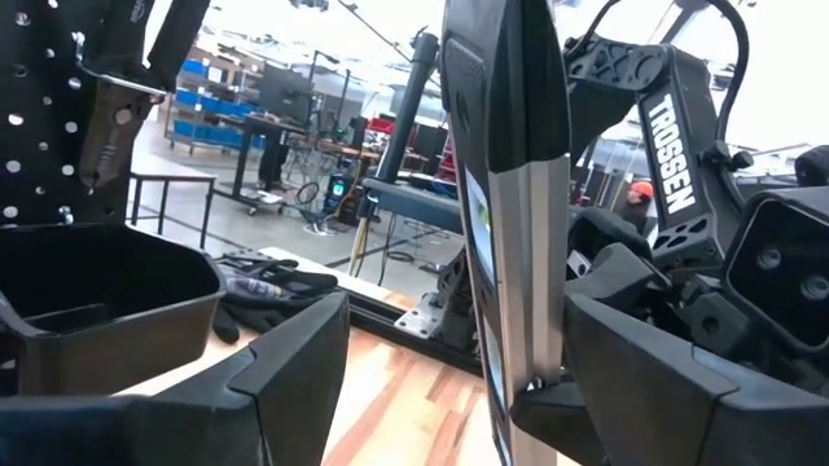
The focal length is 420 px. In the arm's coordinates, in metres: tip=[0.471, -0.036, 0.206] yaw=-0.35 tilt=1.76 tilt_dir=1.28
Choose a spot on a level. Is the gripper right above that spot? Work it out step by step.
Level: pixel (513, 259)
Where the gripper would land: (457, 309)
Error right in the picture ~ 0.008 m
Error up in the picture ~ -0.005 m (measured in the arm's xy plane; from this camera angle, the point appears above the landing spot)
Picture right, in the arm's axes = (cos(yaw), sin(yaw)) = (cos(-0.35), sin(-0.35)) = (0.939, -0.343)
Picture up, in the arm's axes = (-sin(yaw), cos(yaw)) = (0.343, 0.939)
Move = error right * picture right + error up * picture up = 0.008 * (0.939, -0.343) + (-0.005) * (0.343, 0.939) = (0.006, -0.007) m
Goal = tip + move = (0.471, -0.036) + (0.006, -0.007) = (0.477, -0.043) m
Length of the move = sqrt(0.006**2 + (-0.007)**2) = 0.009 m
Lined up (within 0.02 m)? 0.009 < 0.02, so yes
